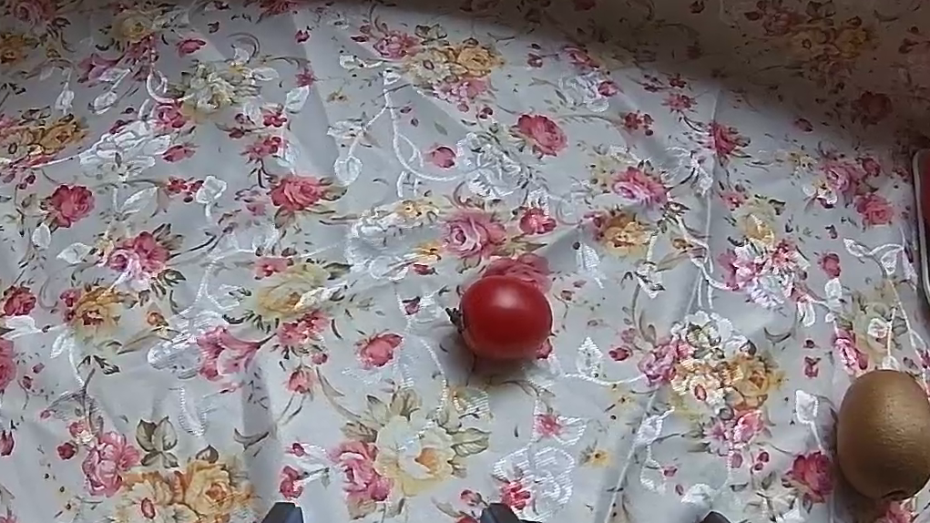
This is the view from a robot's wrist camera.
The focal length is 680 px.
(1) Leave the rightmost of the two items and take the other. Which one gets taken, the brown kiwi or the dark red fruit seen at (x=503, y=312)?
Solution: the dark red fruit
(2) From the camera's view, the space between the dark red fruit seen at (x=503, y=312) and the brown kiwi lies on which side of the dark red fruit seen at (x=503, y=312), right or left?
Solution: right
